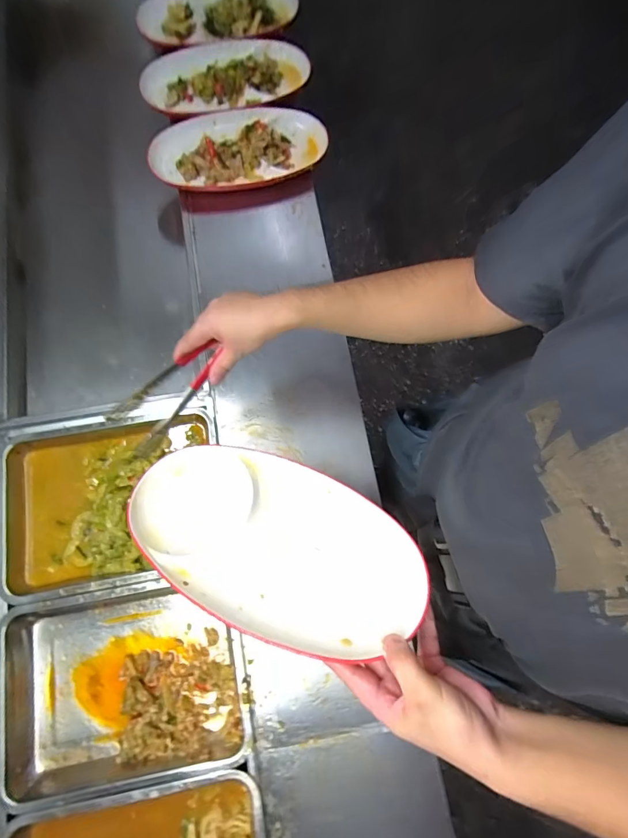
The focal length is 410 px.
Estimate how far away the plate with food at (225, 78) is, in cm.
80.5
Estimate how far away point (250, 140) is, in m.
0.77
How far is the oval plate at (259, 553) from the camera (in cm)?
44.1
